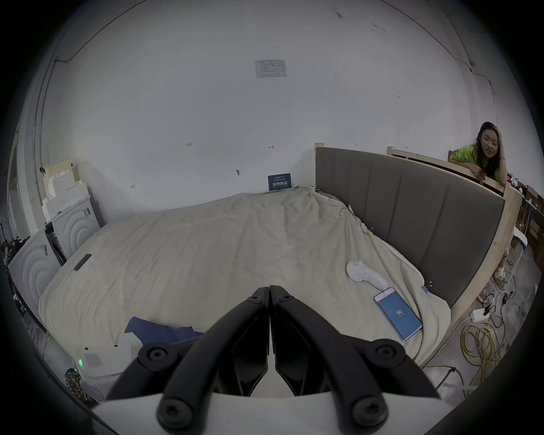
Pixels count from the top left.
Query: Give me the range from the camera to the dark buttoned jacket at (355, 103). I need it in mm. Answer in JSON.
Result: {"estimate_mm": null}
Query: Locate a phone with one point. Answer in JSON.
Result: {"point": [397, 313]}
Query: Between the surface at (411, 208) and the surface at (208, 151), how far is it (mm)? Answer in JSON.
Result: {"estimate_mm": 1239}
Query: How much distance separates the camera from the surface at (348, 87) (mm)? Answer in JSON.
Result: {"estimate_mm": 965}
